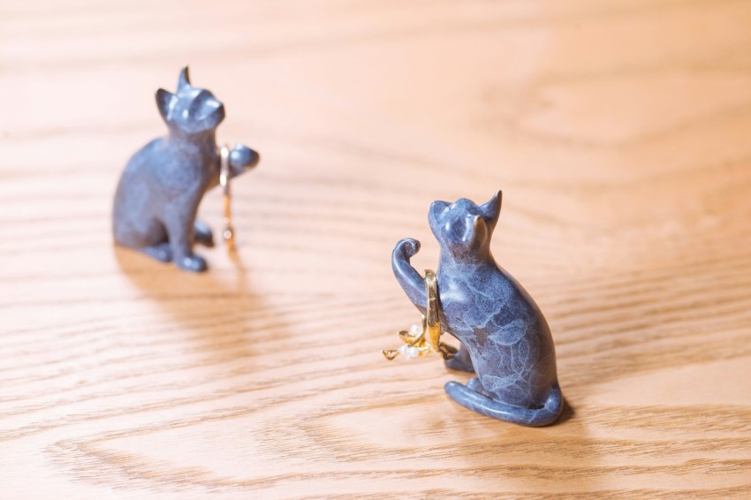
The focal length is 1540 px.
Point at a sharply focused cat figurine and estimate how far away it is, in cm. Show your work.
Location: (485, 319)
Opposite edges: (434, 202), (534, 425)
Span in pixels = √((534 − 434)² + (425 − 202)²) = 244 px
Actual span ≈ 4.5 cm
Distance from the camera = focal length × actual span ÷ span in pixels = 1540 × 4.5 ÷ 244 = 28.4 cm
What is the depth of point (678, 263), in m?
0.333
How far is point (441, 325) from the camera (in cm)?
28.8
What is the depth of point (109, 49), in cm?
40.3
